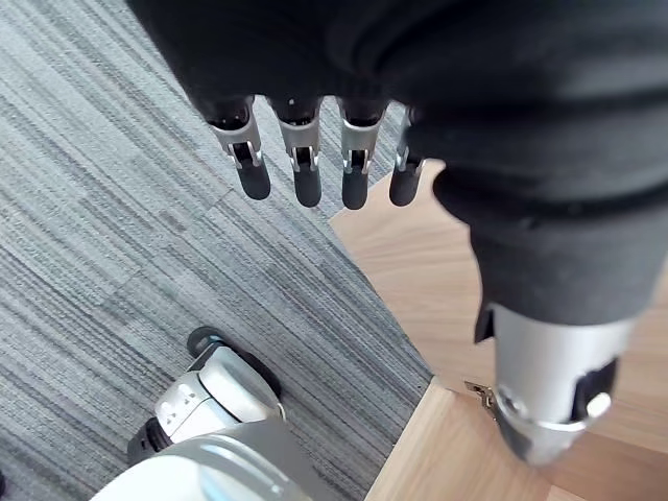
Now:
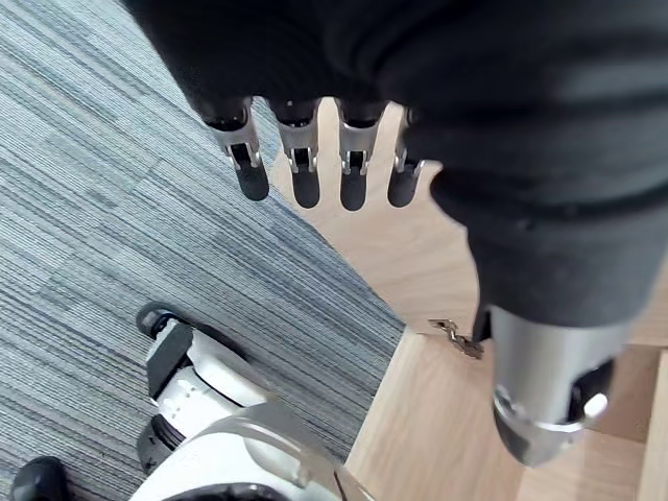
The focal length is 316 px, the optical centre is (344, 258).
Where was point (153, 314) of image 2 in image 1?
[206, 340]
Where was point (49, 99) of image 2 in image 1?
[139, 121]
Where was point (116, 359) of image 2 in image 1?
[162, 378]
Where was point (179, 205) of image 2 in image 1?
[240, 234]
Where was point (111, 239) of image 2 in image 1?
[175, 261]
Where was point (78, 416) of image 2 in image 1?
[119, 431]
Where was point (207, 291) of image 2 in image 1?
[253, 321]
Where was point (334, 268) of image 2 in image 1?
[373, 311]
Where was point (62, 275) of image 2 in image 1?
[125, 290]
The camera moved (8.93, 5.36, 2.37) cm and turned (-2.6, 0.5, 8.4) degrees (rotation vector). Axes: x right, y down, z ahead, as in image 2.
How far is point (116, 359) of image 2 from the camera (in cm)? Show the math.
Match in image 1: (162, 378)
Lens distortion: small
Without the rotation = (162, 378) rotated by (2.6, -0.5, -8.4) degrees = (180, 387)
Disparity in x = 180 − 116 = 64 px
Pixels from centre = 180 − 344 = -164 px
Depth = (focal length × move right − pixels from centre × move ahead) / disparity = (316 × 8.93 − (-164) × 2.37) / 64 = (2821.88 − (-388.68)) / 64 = 3210.56 / 64 = 50.2 cm
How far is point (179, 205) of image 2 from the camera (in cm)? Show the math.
Match in image 1: (240, 234)
Lens distortion: small
Without the rotation = (240, 234) rotated by (2.6, -0.5, -8.4) degrees = (233, 235)
Disparity in x = 233 − 179 = 54 px
Pixels from centre = 233 − 344 = -111 px
Depth = (focal length × move right − pixels from centre × move ahead) / disparity = (316 × 8.93 − (-111) × 2.37) / 54 = (2821.88 − (-263.07)) / 54 = 3084.95 / 54 = 57.1 cm
